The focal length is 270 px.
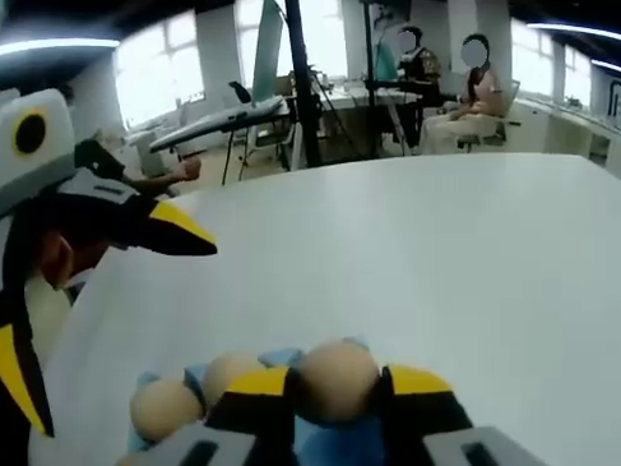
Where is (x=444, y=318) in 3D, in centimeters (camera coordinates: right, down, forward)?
(9.7, 6.3, 17.2)

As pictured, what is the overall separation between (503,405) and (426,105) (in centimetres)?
224.0

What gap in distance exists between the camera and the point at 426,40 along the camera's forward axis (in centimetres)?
320.7

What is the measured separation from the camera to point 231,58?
3387 mm

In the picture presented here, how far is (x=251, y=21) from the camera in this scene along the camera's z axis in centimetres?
310.2

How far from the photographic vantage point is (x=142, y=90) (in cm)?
335.7

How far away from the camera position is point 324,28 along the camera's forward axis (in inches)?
127.37

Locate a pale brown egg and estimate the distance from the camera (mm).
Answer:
(337,378), 101 mm

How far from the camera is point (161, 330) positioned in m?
0.20

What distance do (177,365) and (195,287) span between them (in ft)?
0.28

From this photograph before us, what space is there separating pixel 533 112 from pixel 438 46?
2.30 meters

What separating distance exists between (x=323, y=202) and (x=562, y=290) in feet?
0.98

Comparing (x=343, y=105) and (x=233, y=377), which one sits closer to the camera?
(x=233, y=377)

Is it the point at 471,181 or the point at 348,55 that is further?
the point at 348,55

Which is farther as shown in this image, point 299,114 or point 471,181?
point 299,114

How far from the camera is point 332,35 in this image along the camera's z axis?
3.30m

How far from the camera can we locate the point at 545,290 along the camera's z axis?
0.17m

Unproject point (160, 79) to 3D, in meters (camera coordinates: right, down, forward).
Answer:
(-2.520, -2.487, 3.352)
